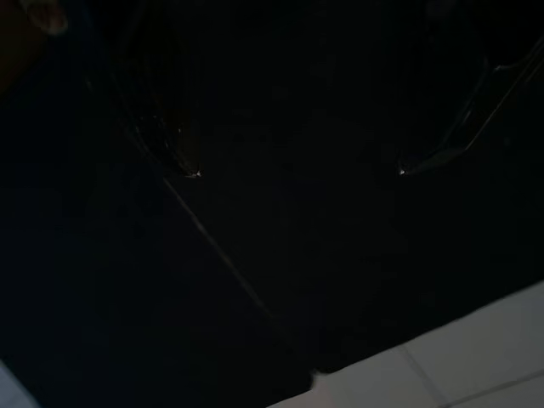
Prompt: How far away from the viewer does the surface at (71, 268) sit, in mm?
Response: Roughly 918 mm.

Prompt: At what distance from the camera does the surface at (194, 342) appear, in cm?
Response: Approximately 90.6 cm.

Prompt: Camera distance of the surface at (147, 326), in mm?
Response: I'd say 921 mm.

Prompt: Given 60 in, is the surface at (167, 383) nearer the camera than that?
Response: Yes

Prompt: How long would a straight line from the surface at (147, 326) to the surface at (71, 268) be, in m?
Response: roughly 0.263 m

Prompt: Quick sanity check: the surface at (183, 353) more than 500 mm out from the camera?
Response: Yes

